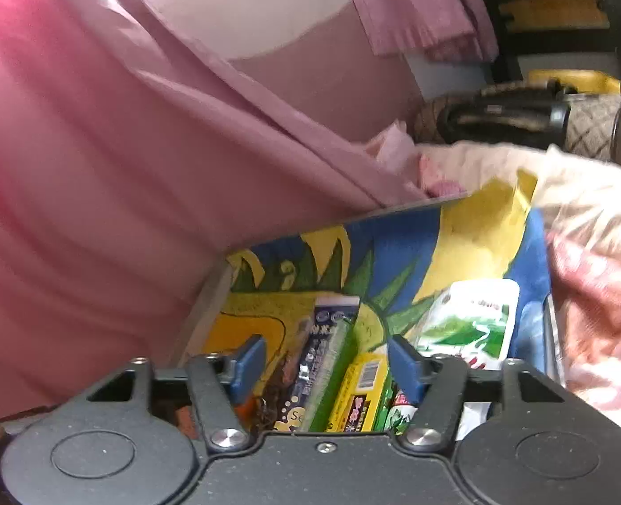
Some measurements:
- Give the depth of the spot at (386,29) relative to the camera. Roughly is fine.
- approximately 46 centimeters
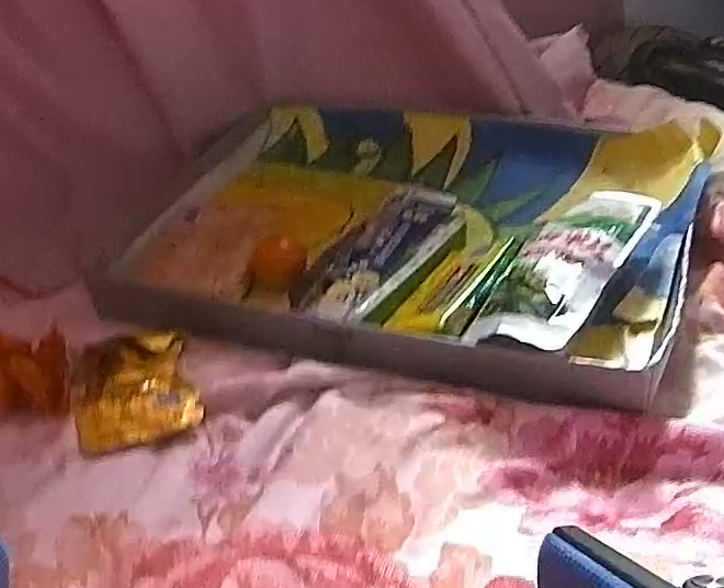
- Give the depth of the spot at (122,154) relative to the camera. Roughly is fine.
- approximately 66 centimeters
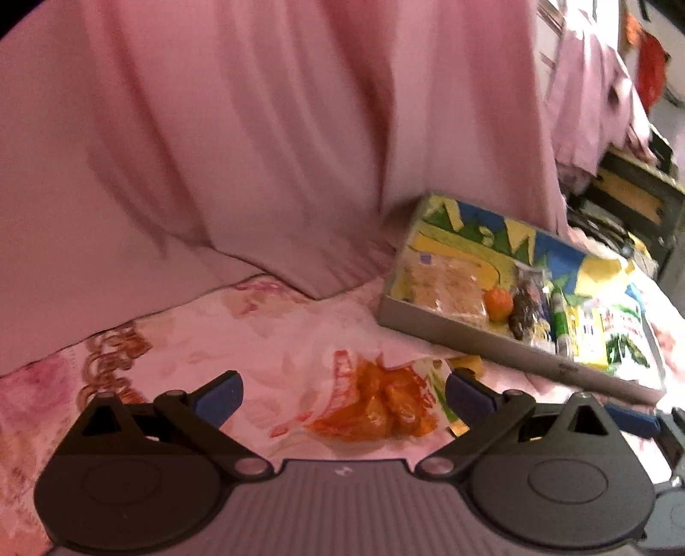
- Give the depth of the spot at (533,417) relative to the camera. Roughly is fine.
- approximately 8 centimeters
